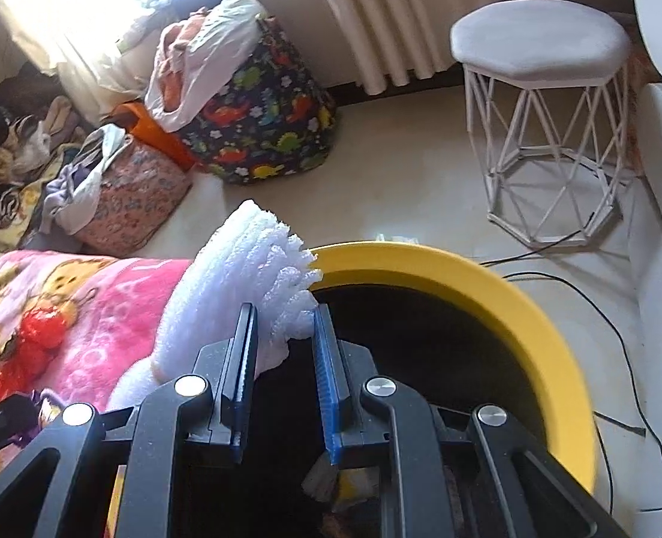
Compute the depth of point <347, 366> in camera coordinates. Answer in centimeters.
Depth: 9.4 centimeters.

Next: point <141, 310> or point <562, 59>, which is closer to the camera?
point <141, 310>

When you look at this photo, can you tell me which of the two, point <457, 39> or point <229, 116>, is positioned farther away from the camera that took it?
Point <229, 116> is deeper.

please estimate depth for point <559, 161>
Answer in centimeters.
Depth: 51.7 centimeters.

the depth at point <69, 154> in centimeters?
The camera is 140.9 centimeters from point <69, 154>.

